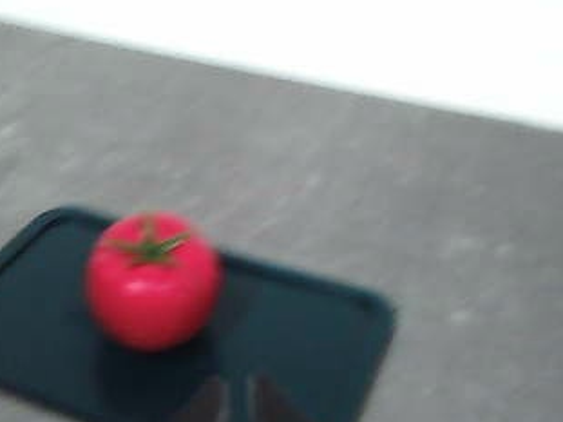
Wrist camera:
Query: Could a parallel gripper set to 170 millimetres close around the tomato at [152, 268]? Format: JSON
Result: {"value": true}
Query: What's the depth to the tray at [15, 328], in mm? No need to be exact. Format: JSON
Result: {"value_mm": 505}
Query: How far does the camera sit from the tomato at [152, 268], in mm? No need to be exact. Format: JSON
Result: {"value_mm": 459}
